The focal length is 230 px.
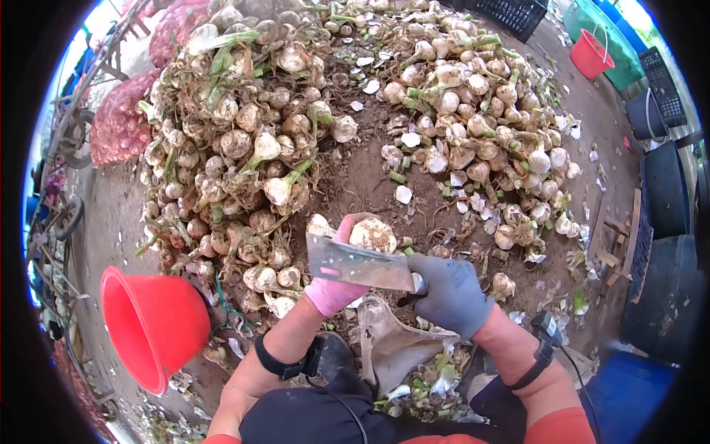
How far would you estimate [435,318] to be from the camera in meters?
0.24

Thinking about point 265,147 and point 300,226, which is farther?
point 300,226

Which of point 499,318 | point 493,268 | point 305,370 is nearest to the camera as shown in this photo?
point 499,318

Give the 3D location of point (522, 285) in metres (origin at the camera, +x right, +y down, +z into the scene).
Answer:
(0.408, 0.175, 0.477)

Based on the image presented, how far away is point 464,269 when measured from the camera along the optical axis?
0.25 meters

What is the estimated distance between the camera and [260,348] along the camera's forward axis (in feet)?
0.75

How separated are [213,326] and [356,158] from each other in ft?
1.95

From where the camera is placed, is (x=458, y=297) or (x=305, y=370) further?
(x=305, y=370)

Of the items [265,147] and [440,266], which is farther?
[265,147]

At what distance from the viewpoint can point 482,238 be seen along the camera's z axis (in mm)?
479

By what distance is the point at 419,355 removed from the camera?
42.3 cm

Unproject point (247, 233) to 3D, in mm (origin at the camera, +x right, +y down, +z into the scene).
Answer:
(-210, 25, 357)

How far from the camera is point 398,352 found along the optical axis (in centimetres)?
44.1

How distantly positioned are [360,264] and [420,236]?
0.28m

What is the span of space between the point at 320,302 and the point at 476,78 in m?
0.51

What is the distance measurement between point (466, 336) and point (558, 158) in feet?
1.68

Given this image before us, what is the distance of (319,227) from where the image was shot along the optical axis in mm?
446

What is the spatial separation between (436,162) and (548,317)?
1.228 feet

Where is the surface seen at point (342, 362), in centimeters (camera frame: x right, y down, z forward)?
(-5.5, 31.0, 41.9)

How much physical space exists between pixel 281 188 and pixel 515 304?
2.016 ft

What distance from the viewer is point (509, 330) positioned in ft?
0.70

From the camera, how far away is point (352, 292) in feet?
0.80

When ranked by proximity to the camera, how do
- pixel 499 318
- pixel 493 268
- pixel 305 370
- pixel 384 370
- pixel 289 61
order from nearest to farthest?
1. pixel 499 318
2. pixel 305 370
3. pixel 289 61
4. pixel 384 370
5. pixel 493 268
